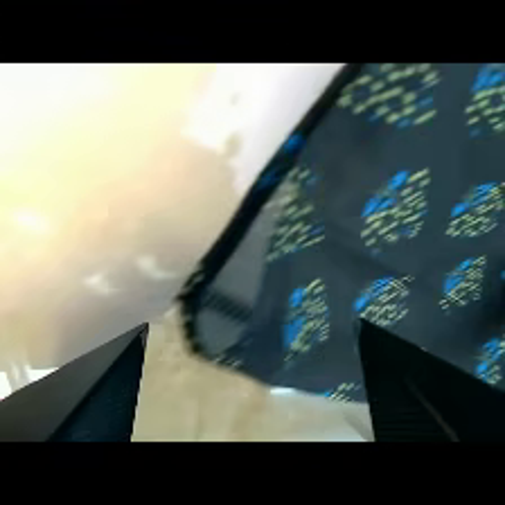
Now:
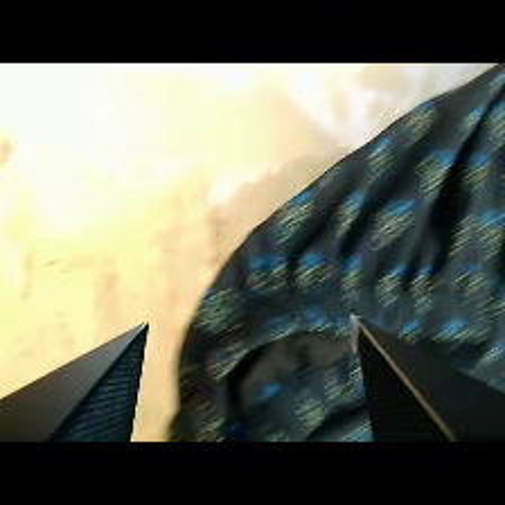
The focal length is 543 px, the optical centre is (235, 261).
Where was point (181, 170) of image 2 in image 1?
[50, 280]
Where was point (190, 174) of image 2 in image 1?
[71, 284]
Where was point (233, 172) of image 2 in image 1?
[167, 267]
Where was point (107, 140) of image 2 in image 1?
out of view
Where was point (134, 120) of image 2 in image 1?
out of view
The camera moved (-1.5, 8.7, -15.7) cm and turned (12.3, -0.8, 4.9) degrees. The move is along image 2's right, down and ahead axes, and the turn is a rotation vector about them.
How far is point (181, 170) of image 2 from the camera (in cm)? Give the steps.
Match in image 1: (50, 280)
Lens distortion: small
With the camera's turn undone = (50, 280) rotated by (-12.3, 0.8, -4.9) degrees = (60, 415)
Disparity in y = 415 − 170 = 245 px
Pixels from centre = 415 − 261 = 154 px
Depth = (focal length × move down − pixels from centre × move ahead) ÷ disparity = (543 × 8.7 − 154 × (-15.7)) ÷ 245 = (4724.1 − (-2417.8)) ÷ 245 = 7141.9 ÷ 245 = 29.2 cm
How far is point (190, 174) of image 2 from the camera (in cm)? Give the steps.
Match in image 1: (71, 284)
Lens distortion: small
With the camera's turn undone = (71, 284) rotated by (-12.3, 0.8, -4.9) degrees = (81, 418)
Disparity in y = 418 − 174 = 244 px
Pixels from centre = 418 − 261 = 157 px
Depth = (focal length × move down − pixels from centre × move ahead) ÷ disparity = (543 × 8.7 − 157 × (-15.7)) ÷ 244 = (4724.1 − (-2464.9)) ÷ 244 = 7189 ÷ 244 = 29.5 cm
